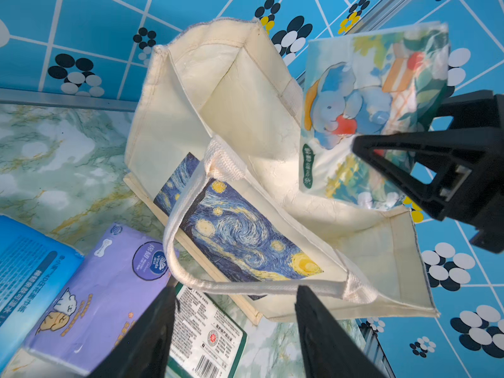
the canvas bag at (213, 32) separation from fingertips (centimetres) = 23
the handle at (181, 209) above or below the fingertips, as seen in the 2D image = above
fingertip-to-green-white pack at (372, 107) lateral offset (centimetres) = 11 to the right
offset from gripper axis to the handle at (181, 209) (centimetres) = 5 to the left / 2 down
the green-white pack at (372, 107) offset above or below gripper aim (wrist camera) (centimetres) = 6 up
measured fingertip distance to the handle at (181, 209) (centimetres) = 11
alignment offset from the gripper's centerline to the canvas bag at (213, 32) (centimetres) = 2 to the left / 11 up
